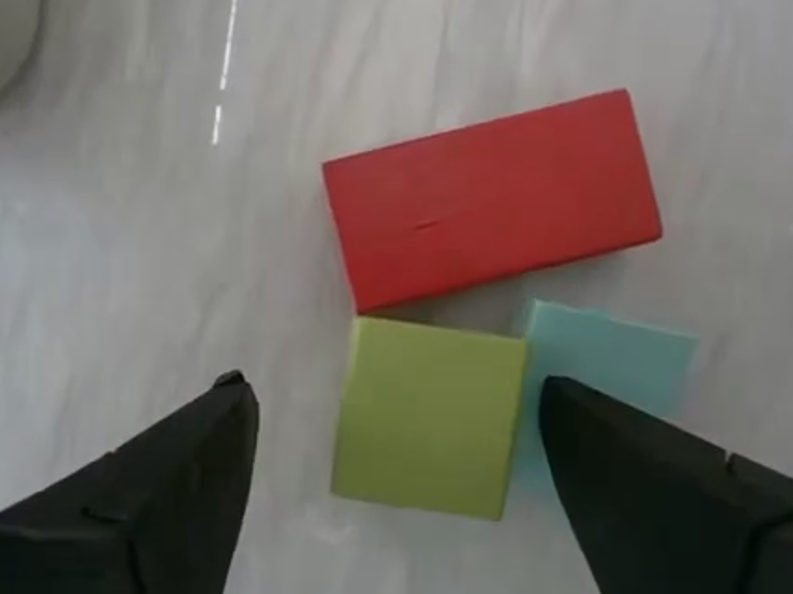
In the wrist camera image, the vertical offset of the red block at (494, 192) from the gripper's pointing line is 3.5cm up.
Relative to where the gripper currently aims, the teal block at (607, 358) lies 3.8cm right and 0.6cm up.
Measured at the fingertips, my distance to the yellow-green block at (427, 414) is 0.9cm.
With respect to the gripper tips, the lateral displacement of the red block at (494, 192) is 1.7cm right.
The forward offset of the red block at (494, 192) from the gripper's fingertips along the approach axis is 1.7cm.
